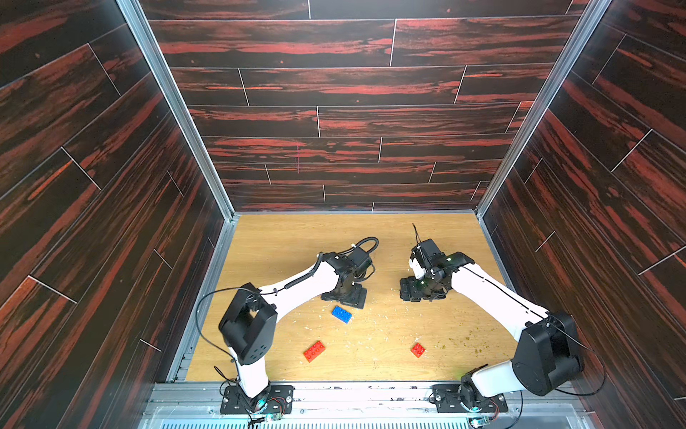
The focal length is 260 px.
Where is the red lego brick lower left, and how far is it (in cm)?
(316, 350), 82.9 cm
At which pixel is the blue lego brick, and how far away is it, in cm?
(338, 312), 90.3 cm
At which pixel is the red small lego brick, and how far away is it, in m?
(418, 350), 0.825 m
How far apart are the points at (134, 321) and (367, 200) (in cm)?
92.1
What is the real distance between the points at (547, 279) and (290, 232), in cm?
96.5
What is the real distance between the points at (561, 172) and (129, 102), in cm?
123.0
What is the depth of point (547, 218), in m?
0.85
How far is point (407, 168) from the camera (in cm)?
105.9
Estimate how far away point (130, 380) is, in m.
0.69
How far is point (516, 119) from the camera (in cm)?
91.7
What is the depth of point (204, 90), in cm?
83.3
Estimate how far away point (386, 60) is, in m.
0.76
